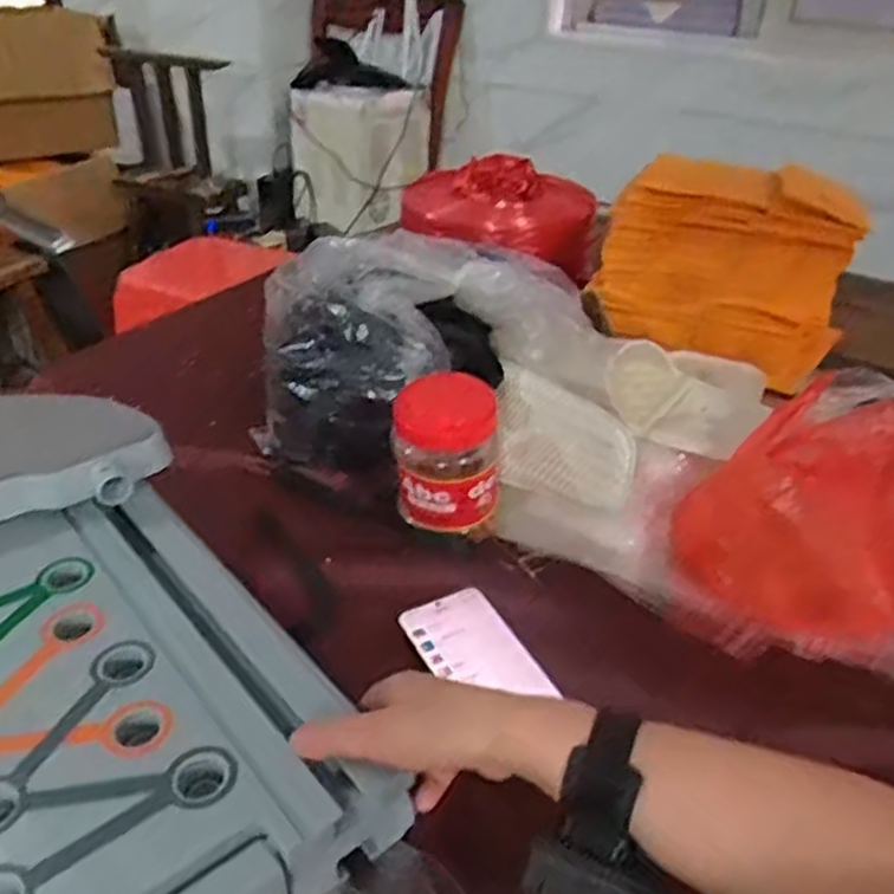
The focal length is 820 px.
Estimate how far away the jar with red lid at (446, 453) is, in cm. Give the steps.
Opposite edges: (443, 371), (448, 533)
Real span ≈ 14.1 cm
Span in pixels = √((448 − 443)² + (533 − 371)²) = 162 px
Depth = focal length × real span / span in pixels = 820 × 14.1 / 162 = 71.4 cm
